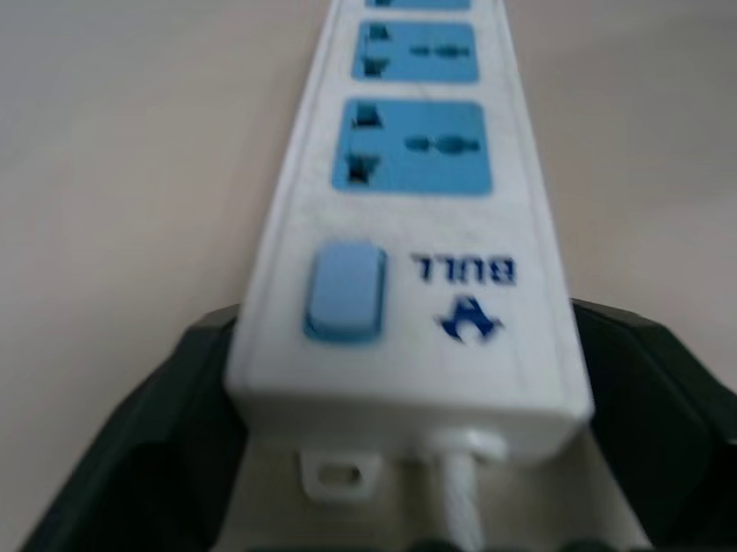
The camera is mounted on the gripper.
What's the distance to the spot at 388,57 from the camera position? 4.6 inches.
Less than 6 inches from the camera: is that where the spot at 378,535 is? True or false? true
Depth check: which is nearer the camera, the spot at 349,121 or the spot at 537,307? Should be the spot at 537,307.
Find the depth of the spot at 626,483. That's 2.9 inches.
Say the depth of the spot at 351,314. About 2.8 inches from the camera.
